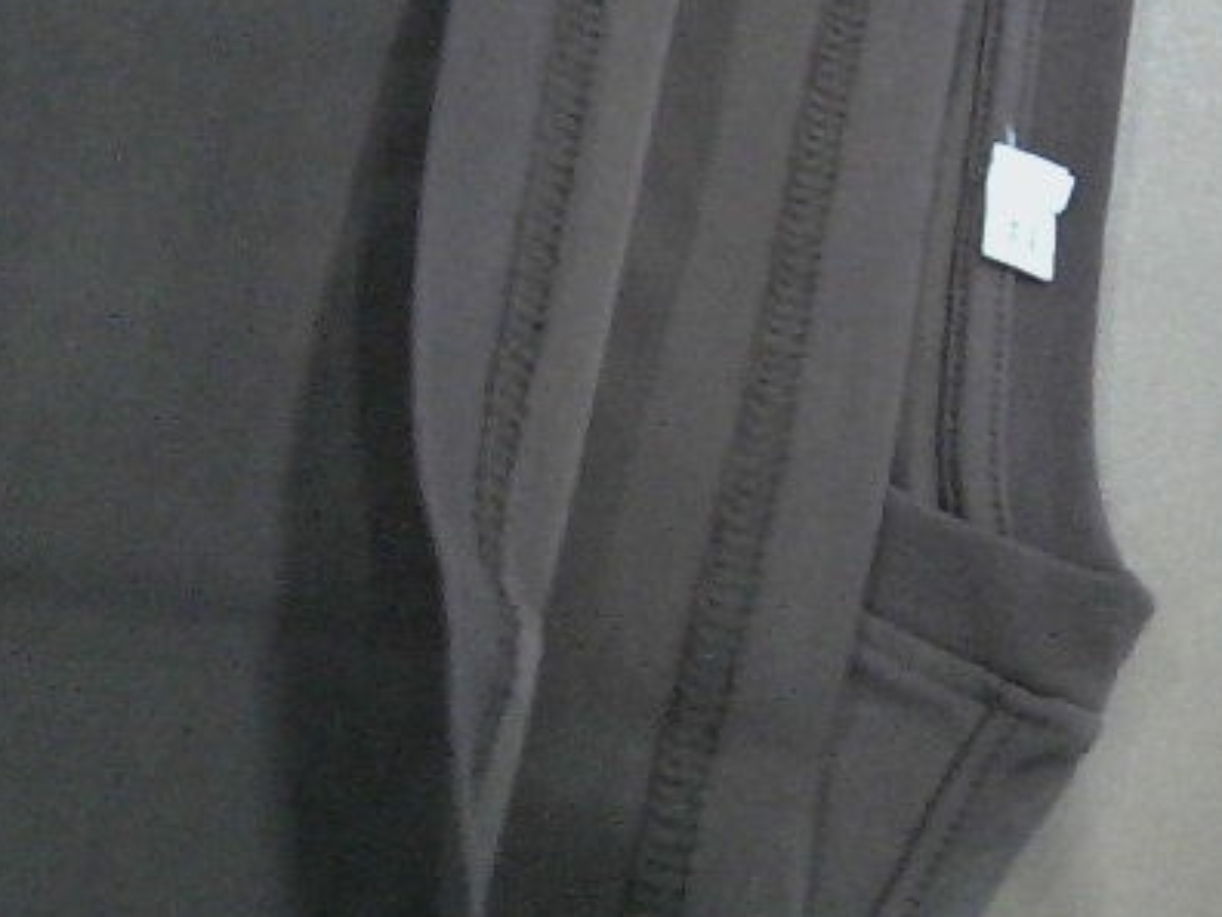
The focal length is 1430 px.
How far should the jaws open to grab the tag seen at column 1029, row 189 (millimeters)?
12 mm
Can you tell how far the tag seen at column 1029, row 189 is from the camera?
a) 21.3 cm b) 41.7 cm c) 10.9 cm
a)
